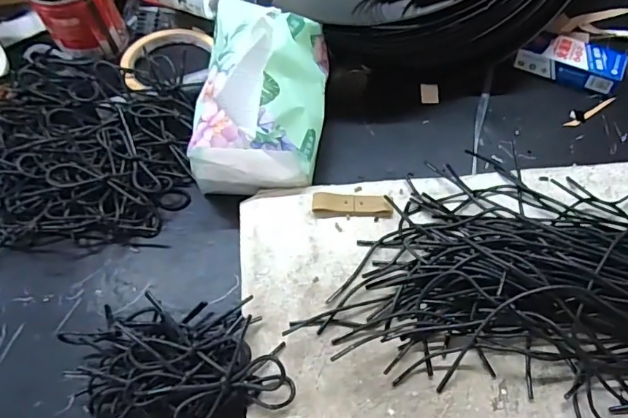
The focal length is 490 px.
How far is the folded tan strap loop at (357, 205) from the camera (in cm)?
37.3
